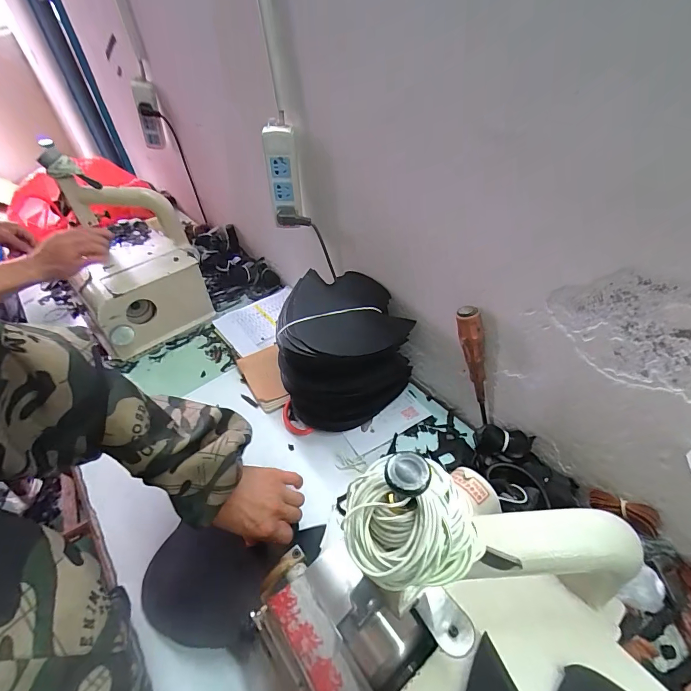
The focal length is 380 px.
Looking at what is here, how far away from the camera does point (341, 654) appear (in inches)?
12.38

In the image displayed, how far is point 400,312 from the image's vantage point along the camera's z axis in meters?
0.627

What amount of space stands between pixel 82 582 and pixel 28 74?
8.850ft

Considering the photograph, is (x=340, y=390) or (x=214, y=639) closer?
(x=214, y=639)

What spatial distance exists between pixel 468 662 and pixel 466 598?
0.045 meters

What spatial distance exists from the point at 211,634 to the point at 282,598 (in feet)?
0.496

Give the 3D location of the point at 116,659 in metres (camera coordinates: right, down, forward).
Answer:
(-0.160, 0.219, 0.263)

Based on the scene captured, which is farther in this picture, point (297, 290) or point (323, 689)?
point (297, 290)

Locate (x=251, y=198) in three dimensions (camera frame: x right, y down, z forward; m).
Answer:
(-0.250, -0.392, 1.008)

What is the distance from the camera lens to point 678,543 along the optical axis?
44.1 centimetres

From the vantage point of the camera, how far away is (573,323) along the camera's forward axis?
0.415 m

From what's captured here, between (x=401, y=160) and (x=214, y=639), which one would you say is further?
(x=401, y=160)

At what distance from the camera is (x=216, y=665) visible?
41.8 cm

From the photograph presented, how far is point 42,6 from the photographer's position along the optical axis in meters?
1.688

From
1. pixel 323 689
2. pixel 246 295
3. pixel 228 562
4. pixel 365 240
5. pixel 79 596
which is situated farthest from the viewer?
pixel 246 295

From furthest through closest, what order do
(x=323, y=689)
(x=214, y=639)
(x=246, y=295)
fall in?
(x=246, y=295)
(x=214, y=639)
(x=323, y=689)

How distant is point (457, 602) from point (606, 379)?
10.98 inches

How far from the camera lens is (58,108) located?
1998 mm

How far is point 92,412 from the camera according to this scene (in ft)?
1.063

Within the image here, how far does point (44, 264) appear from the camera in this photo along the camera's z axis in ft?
2.278

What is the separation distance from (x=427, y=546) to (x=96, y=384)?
288 mm

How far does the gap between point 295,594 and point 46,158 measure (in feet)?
2.854

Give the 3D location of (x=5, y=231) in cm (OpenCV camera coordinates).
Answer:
(-80.4, -26.9, 89.2)
